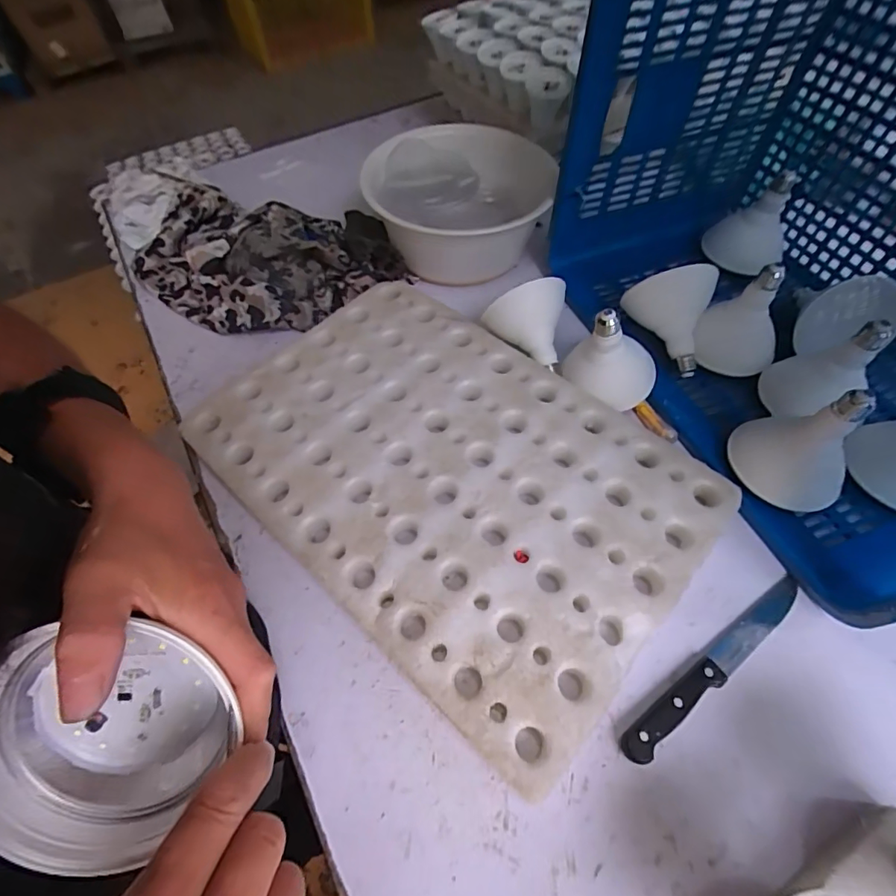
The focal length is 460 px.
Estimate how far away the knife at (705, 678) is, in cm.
42.5
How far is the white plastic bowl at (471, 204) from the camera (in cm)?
71.7
